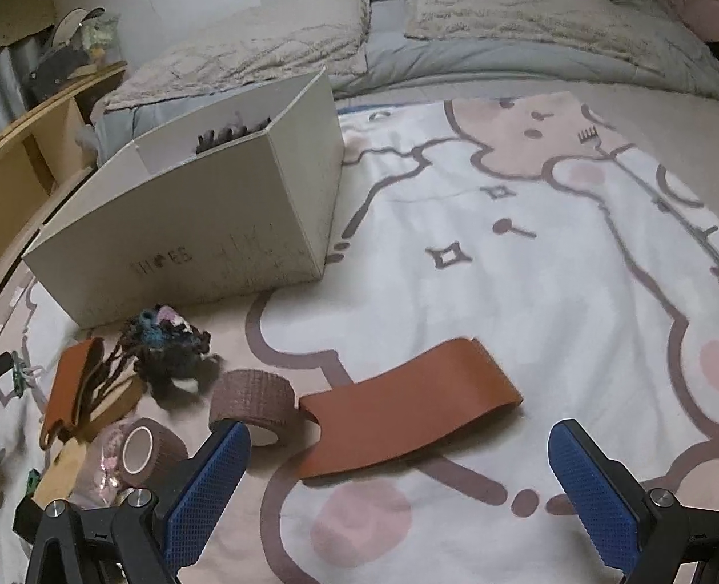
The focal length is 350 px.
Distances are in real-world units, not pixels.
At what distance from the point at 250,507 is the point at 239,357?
9.9cm

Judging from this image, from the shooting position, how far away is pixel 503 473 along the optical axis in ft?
0.44

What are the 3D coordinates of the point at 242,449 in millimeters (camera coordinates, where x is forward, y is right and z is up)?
(104, -40, -51)

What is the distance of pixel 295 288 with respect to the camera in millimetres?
259

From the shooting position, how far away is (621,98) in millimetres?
505

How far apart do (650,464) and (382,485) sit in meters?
0.13

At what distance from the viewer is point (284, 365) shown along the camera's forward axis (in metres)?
0.21

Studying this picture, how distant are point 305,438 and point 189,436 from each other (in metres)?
0.08

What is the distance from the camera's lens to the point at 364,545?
0.407 feet

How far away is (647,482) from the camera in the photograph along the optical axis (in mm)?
104

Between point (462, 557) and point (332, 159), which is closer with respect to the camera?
point (462, 557)

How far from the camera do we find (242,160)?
7.53 inches

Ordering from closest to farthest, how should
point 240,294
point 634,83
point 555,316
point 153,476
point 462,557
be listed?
1. point 462,557
2. point 153,476
3. point 555,316
4. point 240,294
5. point 634,83

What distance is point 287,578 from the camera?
0.381 ft

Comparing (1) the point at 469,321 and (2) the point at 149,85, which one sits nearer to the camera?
(1) the point at 469,321

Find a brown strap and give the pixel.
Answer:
(70, 378)

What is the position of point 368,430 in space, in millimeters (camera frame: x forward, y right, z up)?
(155, 3, -64)

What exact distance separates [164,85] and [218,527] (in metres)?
0.94
